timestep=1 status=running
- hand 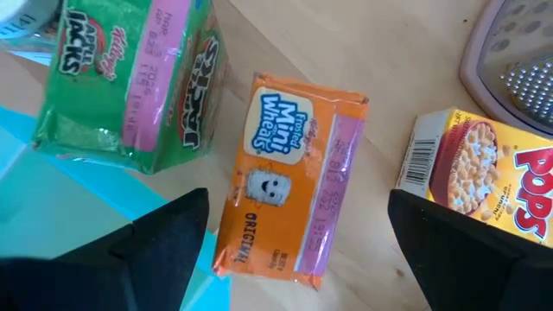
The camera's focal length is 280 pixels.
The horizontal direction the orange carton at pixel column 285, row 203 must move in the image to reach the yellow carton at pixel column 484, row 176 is right.
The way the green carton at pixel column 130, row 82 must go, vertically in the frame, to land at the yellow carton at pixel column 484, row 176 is down.
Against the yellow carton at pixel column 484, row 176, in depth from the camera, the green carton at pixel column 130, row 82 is closer.
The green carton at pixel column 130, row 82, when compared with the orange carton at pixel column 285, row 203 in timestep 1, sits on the left.
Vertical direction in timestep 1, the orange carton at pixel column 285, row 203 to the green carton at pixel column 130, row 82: up.
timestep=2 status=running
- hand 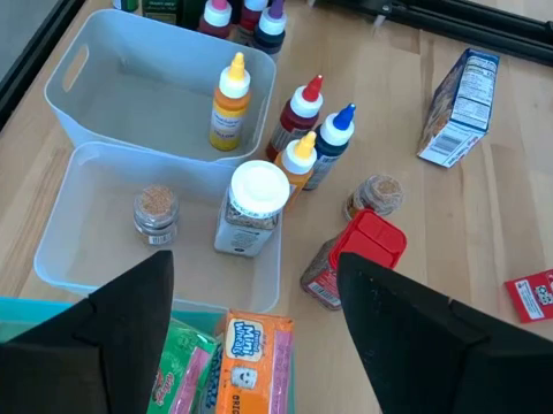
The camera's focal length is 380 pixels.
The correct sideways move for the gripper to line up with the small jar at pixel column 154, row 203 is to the left.
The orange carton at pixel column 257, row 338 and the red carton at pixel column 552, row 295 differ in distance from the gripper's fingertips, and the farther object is the red carton.
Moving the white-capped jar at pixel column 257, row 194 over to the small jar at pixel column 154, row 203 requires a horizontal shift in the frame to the left.
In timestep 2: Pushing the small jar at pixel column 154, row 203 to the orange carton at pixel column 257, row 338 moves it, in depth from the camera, closer
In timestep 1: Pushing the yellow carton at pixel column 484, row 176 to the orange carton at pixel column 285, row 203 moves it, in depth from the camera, closer
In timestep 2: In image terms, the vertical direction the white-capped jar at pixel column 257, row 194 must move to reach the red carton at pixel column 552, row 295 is down.
